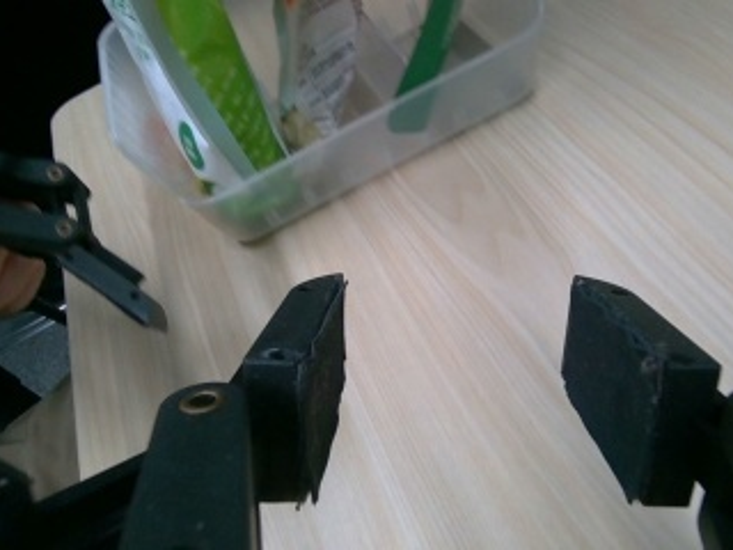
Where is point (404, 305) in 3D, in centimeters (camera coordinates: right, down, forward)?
(2.0, 1.6, 25.6)

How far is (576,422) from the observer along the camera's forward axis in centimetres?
20.0

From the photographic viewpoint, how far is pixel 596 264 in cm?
23.2

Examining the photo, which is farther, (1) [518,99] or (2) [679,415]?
(1) [518,99]

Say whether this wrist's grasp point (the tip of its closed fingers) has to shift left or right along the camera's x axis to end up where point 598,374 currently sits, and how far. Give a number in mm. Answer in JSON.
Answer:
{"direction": "right", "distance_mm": 23}

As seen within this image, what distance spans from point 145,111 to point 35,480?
281 millimetres

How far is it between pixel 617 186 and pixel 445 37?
11.6cm

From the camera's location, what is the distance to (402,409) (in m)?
0.228

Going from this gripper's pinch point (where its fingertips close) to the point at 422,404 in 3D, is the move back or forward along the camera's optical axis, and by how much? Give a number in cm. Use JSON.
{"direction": "forward", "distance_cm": 11.5}

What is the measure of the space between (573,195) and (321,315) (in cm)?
21.3

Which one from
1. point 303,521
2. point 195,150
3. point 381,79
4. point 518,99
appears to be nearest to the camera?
point 303,521

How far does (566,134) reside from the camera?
279 millimetres

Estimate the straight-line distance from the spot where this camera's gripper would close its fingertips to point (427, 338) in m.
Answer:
0.134

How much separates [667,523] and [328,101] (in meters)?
0.250

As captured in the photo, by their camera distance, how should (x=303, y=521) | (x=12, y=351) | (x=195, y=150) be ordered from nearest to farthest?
(x=303, y=521) < (x=195, y=150) < (x=12, y=351)

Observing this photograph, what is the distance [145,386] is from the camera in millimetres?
283

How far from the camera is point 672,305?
8.29 inches

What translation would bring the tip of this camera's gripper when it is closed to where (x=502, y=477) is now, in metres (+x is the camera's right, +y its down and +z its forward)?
(0.038, 0.076, 0.088)

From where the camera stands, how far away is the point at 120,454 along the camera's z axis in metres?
0.266

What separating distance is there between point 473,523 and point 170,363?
0.602ft

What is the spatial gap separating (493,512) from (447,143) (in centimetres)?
20.8

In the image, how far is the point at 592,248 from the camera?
237 mm

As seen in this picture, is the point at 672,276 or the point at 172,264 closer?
the point at 672,276

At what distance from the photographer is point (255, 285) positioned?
0.970ft

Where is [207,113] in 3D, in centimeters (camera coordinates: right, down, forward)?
(-7.8, -8.0, 25.2)

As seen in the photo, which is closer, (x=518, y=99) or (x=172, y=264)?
(x=518, y=99)

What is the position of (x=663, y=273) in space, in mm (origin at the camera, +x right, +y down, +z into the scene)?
(137, -1, 219)
